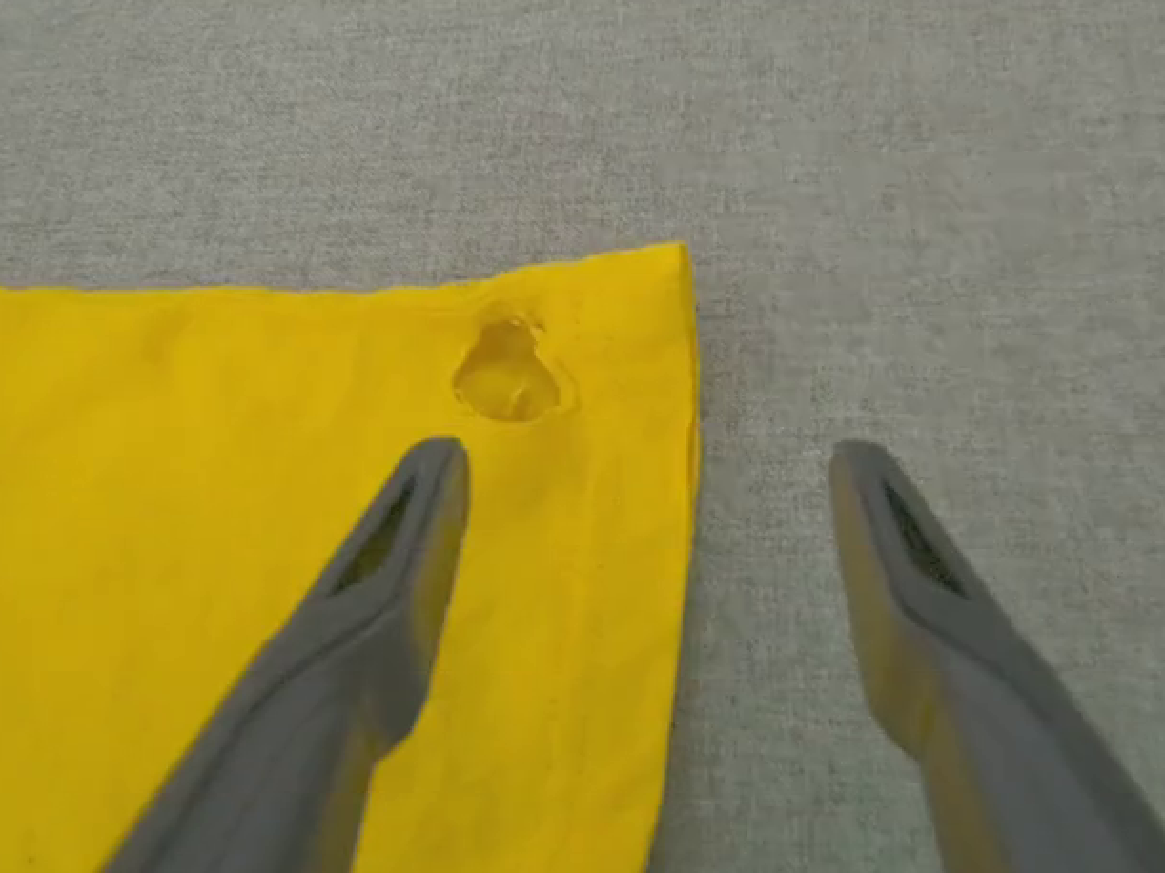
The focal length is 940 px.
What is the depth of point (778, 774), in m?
0.14
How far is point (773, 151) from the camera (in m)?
0.19
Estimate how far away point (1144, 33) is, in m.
0.19
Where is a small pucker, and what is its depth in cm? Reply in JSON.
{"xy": [506, 372], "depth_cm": 16.4}
